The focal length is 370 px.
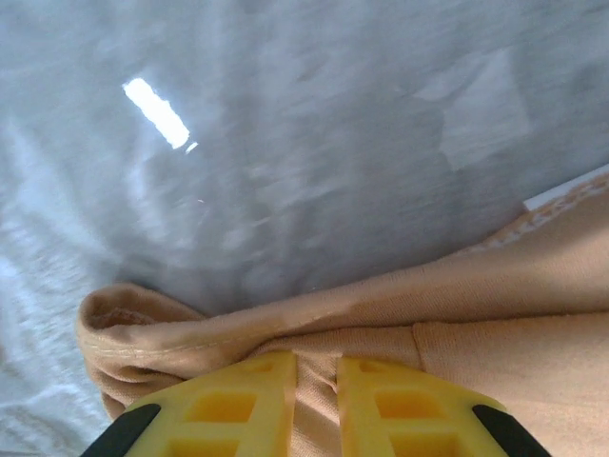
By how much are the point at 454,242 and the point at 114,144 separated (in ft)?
0.212

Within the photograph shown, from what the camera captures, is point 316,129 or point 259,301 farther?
point 259,301

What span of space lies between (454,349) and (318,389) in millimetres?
31

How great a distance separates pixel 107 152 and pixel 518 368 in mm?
89

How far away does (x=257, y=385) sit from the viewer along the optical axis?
0.232ft

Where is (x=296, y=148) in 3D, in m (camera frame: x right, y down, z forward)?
(-0.002, -0.014, 0.063)

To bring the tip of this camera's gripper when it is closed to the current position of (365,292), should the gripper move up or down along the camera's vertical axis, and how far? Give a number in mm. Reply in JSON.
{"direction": "up", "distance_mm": 22}

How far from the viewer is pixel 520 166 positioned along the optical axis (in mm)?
63

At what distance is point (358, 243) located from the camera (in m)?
0.073

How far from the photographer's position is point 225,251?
76 mm

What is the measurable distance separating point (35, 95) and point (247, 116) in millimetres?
35

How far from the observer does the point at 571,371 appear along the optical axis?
7.4 cm

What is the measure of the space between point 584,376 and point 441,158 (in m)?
0.054

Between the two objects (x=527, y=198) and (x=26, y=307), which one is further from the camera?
(x=26, y=307)

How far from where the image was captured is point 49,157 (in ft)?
0.218

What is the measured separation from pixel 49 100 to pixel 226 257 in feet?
0.133

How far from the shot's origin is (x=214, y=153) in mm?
65

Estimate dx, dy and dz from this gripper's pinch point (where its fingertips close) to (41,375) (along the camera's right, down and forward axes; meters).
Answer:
(-0.075, 0.005, 0.008)

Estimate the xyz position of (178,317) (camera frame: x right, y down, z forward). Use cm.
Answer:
(-3.0, 2.0, 8.4)

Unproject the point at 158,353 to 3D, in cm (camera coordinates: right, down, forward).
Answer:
(-3.3, 2.7, 8.0)

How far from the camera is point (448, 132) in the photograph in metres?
0.061

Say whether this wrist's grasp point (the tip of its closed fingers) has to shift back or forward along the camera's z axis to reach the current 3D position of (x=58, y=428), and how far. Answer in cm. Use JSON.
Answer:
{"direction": "forward", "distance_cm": 2.3}

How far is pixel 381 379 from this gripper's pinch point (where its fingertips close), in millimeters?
25

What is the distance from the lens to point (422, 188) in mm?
66
